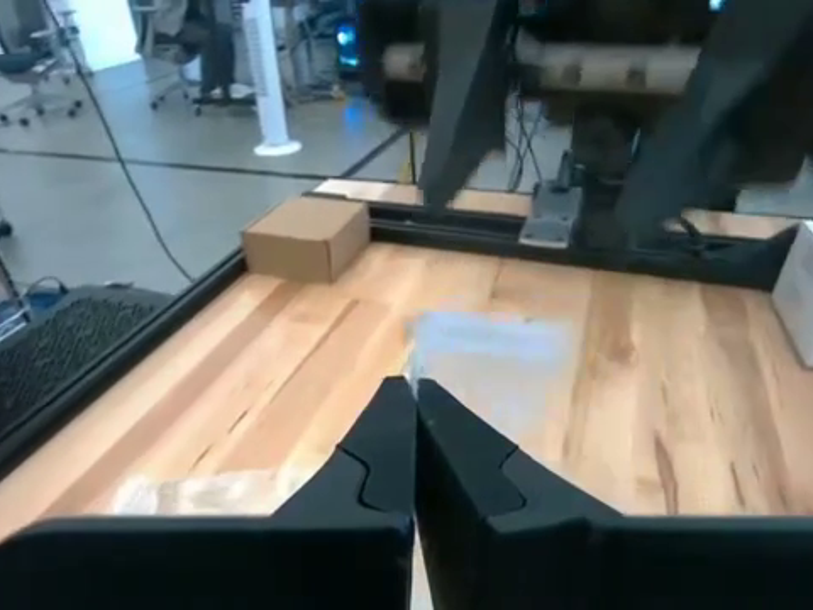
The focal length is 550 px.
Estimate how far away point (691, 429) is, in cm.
37.9
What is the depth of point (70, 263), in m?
2.383
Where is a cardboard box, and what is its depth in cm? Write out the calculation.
Location: (309, 238)
Edges: (243, 239), (368, 239)
Apparent size = 368 - 243 = 125 px
Actual size ~ 14.2 cm
Distance = focal length * actual size / apparent size = 550 * 14.2 / 125 = 62.5 cm
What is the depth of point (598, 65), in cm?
18.1
